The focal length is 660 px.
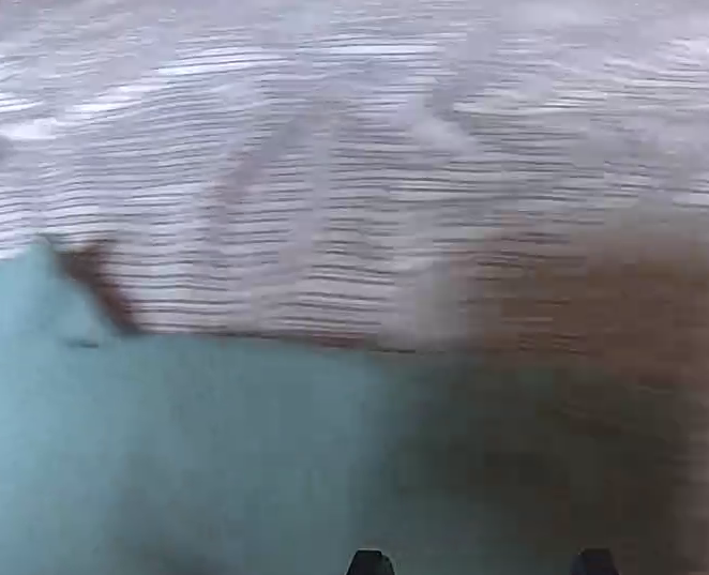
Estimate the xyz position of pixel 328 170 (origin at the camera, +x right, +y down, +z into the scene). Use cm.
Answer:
(-1.4, -5.6, 31.5)

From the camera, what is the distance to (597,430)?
0.204 metres

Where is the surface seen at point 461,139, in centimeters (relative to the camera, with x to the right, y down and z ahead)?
(5.0, -7.3, 31.4)

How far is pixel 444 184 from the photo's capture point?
0.294 meters

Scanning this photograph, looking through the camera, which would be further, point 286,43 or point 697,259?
point 286,43

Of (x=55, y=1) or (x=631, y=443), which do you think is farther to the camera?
(x=55, y=1)

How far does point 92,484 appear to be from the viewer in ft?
0.793

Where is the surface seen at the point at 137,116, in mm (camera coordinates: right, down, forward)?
(-138, -110, 391)

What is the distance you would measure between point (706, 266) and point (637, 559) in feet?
0.409

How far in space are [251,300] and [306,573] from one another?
0.116m

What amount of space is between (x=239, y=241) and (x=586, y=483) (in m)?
0.182

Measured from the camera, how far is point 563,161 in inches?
11.49

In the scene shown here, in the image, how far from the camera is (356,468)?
8.56 inches

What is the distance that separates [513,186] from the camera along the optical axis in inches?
11.23

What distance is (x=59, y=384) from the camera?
0.267 m

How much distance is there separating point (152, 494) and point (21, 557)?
0.069 meters

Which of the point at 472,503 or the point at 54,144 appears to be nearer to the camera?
the point at 472,503

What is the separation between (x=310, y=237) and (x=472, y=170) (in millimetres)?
79

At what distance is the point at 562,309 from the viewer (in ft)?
0.779

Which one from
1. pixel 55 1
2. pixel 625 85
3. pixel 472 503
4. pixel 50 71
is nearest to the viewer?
pixel 472 503

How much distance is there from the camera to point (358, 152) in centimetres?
32.1

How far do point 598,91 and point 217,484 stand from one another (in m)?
0.270

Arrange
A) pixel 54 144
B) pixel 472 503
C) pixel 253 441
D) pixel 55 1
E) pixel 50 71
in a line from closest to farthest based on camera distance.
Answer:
pixel 472 503, pixel 253 441, pixel 54 144, pixel 50 71, pixel 55 1
